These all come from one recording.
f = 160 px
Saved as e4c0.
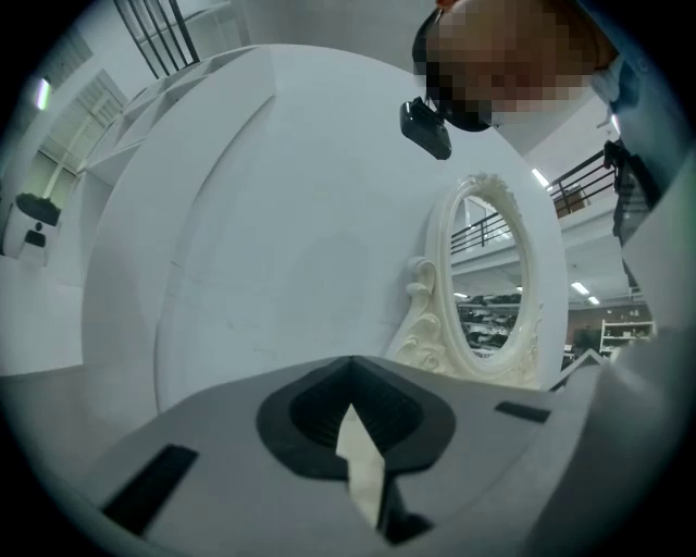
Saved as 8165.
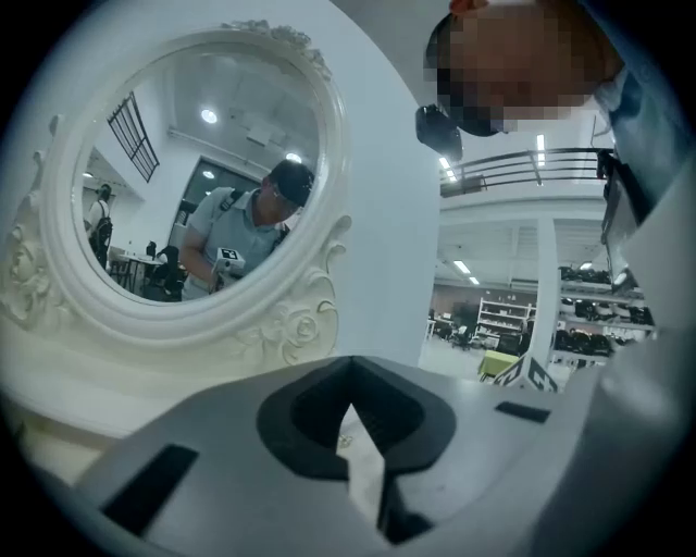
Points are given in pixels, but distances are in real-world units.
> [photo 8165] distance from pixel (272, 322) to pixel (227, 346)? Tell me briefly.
Around 79 millimetres, point to point.
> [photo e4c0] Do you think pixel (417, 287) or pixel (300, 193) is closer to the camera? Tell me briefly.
Going with pixel (417, 287).
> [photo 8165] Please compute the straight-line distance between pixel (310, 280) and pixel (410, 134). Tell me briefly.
Approximately 781 millimetres.
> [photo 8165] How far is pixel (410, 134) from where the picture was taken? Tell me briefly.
565 millimetres or so.
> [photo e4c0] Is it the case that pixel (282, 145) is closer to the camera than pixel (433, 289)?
No.
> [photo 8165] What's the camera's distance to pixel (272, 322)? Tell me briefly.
242 millimetres or so.
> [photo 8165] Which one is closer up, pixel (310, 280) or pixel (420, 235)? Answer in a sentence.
Pixel (310, 280) is in front.
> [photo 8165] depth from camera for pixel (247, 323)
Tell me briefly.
Around 211 millimetres.
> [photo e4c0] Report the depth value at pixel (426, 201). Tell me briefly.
447 millimetres from the camera.
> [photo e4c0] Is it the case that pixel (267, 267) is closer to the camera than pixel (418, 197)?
Yes.
